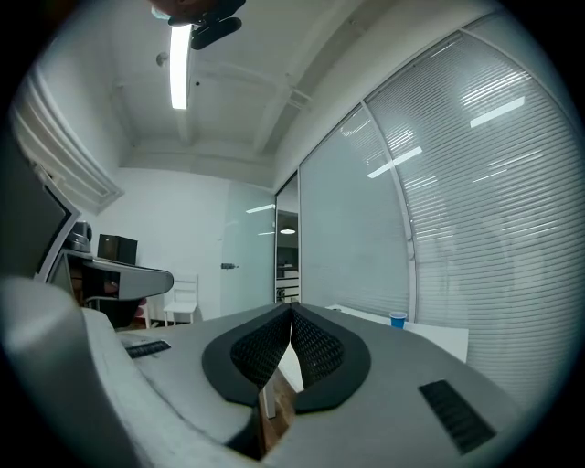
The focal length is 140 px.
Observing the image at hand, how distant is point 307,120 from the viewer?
1657 mm

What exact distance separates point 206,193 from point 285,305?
7.991ft

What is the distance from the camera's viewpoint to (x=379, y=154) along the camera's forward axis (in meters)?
0.743

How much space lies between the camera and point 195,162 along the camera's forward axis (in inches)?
80.90

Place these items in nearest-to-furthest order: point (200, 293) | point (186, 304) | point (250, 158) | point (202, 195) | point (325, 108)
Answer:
point (325, 108) < point (186, 304) < point (200, 293) < point (202, 195) < point (250, 158)

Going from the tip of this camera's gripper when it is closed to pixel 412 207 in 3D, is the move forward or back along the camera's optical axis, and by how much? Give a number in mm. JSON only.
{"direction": "forward", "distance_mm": 464}

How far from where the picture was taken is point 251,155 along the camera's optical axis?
2.641m

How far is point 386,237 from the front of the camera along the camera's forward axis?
696 mm

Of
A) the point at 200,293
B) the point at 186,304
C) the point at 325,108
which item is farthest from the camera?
the point at 200,293

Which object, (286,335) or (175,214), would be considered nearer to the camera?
(286,335)

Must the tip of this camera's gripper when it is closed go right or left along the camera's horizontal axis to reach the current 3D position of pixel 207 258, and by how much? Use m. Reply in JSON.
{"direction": "left", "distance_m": 1.250}

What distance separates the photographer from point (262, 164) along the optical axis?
2734mm

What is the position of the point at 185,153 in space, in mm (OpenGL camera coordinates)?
(-2015, 1499, -1970)

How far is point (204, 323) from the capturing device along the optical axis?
0.064 metres

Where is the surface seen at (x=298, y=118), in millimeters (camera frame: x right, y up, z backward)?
(92, 1948, -1939)

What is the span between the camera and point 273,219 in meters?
2.466

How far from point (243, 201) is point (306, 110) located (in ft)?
5.877

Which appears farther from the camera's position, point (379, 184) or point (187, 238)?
point (187, 238)

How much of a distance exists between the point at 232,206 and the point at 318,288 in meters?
1.797

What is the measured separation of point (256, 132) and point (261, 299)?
3073 millimetres

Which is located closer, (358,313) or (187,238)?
(358,313)

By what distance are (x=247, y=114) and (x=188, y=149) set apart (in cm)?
128.1

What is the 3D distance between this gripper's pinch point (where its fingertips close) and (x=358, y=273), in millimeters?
874

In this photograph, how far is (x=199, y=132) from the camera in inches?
79.72

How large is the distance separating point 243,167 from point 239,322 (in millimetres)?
2950

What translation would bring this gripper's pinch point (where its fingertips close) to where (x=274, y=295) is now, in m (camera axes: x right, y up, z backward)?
(-0.302, -1.002, -2.089)

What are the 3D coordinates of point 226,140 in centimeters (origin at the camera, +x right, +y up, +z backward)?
(-137.7, 191.9, -236.7)
